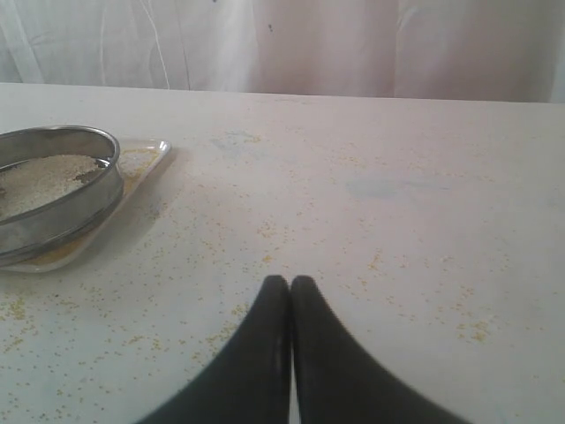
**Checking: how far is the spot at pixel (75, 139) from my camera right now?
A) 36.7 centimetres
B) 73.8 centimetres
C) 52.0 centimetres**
C

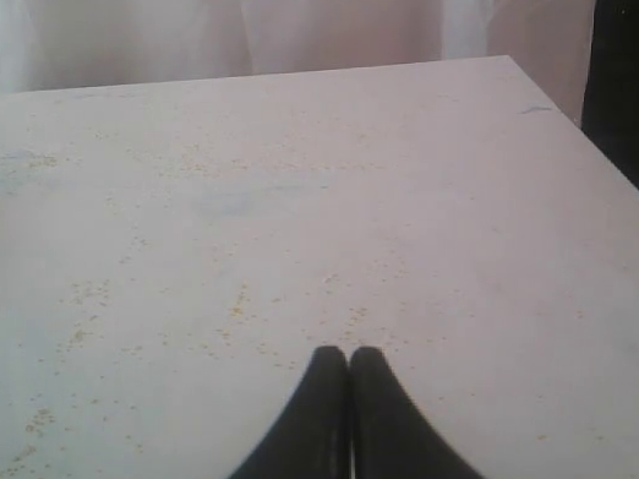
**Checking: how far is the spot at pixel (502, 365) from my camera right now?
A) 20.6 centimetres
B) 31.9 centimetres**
B

